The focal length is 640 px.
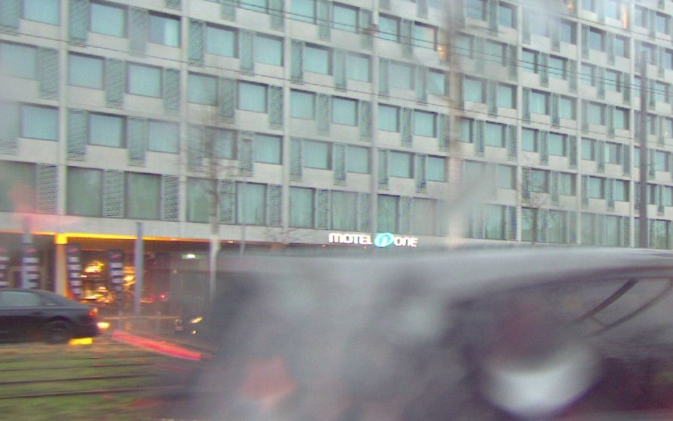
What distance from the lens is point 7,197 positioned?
34.3m

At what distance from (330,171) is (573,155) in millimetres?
19997

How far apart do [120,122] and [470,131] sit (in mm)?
32859

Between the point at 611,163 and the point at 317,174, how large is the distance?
2497cm

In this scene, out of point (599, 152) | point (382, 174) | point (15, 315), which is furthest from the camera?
point (599, 152)

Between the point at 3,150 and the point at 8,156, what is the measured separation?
32 cm

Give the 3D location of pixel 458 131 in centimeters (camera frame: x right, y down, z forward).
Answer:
(121, -74, 628)

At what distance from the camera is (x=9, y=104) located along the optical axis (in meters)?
34.5

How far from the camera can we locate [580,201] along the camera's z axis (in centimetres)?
4790

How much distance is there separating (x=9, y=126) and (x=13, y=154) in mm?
1297

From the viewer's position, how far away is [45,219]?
3436cm

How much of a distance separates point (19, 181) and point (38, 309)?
65.1 feet

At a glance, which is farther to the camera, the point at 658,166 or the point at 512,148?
the point at 658,166

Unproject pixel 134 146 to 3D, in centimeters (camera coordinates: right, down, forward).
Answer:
(-1043, -312, 3628)

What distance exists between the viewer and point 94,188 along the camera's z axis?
3579 centimetres

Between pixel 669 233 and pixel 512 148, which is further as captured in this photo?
pixel 669 233

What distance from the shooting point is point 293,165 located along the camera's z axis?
1570 inches

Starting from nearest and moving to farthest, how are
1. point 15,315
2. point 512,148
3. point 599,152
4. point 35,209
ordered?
point 15,315, point 35,209, point 512,148, point 599,152

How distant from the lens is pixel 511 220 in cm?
4526

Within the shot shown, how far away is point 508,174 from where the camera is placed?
45963mm

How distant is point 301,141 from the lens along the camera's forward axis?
1576 inches

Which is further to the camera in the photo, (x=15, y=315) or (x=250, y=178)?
(x=250, y=178)

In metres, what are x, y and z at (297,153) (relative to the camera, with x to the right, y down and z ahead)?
(-2.15, -3.23, 39.71)
